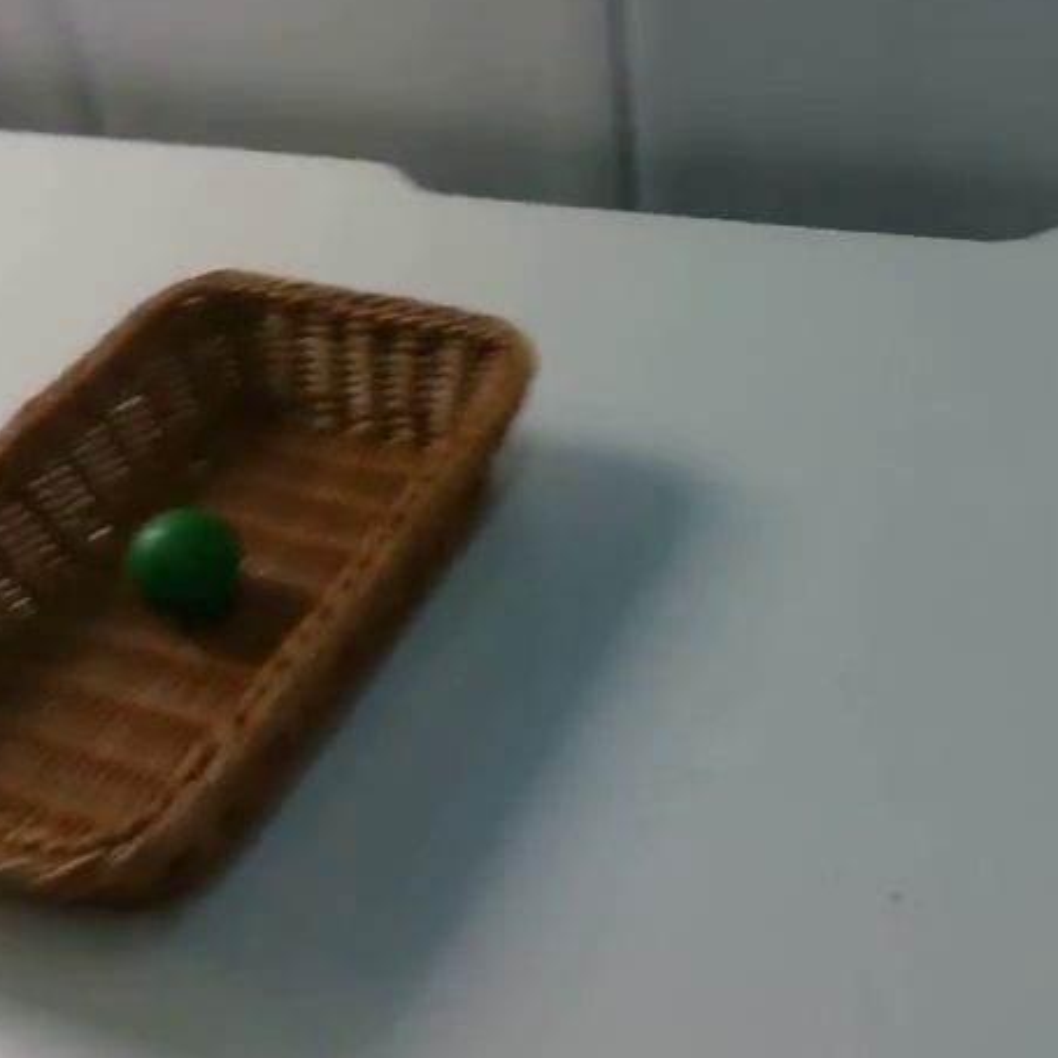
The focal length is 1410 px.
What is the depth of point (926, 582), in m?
0.583
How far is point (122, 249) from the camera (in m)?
0.821
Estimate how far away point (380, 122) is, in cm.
91.3
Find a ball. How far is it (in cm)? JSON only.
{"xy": [184, 559], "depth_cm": 55.8}
